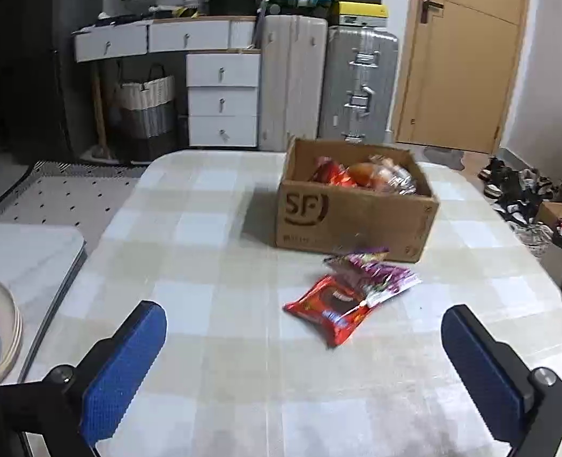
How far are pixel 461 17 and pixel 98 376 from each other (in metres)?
2.799

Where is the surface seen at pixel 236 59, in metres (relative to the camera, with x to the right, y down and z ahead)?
(-0.255, -0.908, 1.615)

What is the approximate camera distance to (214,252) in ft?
1.695

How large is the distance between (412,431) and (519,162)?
2923 millimetres

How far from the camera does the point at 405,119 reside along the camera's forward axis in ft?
7.783

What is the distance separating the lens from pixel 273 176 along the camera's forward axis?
728 millimetres

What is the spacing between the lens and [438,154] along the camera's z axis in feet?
7.669

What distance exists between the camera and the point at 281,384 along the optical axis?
338 mm

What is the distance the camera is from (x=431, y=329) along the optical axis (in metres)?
0.404

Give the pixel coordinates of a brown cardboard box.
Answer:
(355, 215)

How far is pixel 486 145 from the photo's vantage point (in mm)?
2494

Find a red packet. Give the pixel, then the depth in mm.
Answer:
(331,310), 430 mm

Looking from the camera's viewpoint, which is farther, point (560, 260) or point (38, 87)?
point (38, 87)

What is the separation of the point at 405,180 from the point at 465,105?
241.2 cm

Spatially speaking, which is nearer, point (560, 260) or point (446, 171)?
point (446, 171)

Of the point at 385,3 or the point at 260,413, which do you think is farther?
the point at 385,3

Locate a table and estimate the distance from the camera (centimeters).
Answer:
(258, 408), 31.3 centimeters

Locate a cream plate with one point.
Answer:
[8,329]

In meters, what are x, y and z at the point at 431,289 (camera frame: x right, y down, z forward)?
(0.228, 0.097, 0.464)

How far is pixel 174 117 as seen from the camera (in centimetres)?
190.9

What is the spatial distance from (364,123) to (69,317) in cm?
177.5
